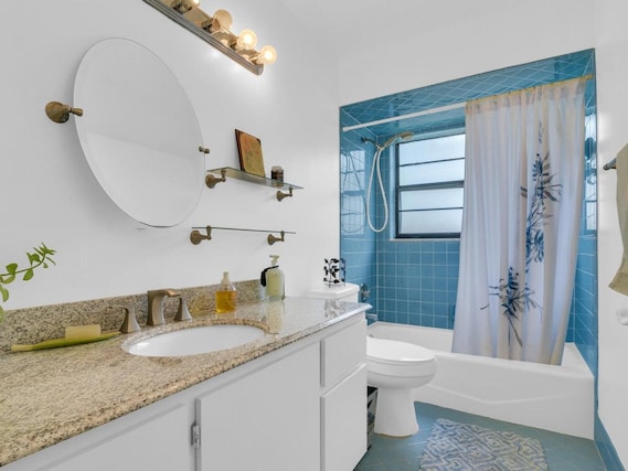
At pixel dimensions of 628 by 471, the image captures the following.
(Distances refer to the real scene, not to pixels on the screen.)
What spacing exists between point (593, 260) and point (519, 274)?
438 mm

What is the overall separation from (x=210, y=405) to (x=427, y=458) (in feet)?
4.80

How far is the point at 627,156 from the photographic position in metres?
1.25

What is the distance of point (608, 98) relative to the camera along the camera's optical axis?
170cm

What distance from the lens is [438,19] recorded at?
2.24 meters

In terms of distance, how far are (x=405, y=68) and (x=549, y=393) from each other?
223 cm

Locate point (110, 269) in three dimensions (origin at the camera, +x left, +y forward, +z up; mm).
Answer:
(677, 1115, -114)

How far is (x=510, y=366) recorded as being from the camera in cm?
210

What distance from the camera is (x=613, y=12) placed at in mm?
1596

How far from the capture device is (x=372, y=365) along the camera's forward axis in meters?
1.93

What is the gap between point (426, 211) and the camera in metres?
3.30

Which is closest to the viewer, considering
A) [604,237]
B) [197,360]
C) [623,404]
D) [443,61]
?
[197,360]

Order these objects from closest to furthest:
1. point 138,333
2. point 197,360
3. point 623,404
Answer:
point 197,360 → point 138,333 → point 623,404

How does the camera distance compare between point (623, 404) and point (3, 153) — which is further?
point (623, 404)

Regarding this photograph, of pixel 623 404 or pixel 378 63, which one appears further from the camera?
pixel 378 63

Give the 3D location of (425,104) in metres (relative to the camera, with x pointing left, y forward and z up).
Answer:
(-0.86, 2.69, 1.02)

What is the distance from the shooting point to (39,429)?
19.0 inches

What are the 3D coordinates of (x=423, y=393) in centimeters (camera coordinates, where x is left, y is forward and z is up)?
(-73, 233, -106)

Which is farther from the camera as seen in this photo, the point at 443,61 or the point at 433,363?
the point at 443,61

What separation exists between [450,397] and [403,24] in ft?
8.03

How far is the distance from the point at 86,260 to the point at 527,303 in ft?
8.13

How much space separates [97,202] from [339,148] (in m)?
1.94

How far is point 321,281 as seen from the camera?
237 centimetres
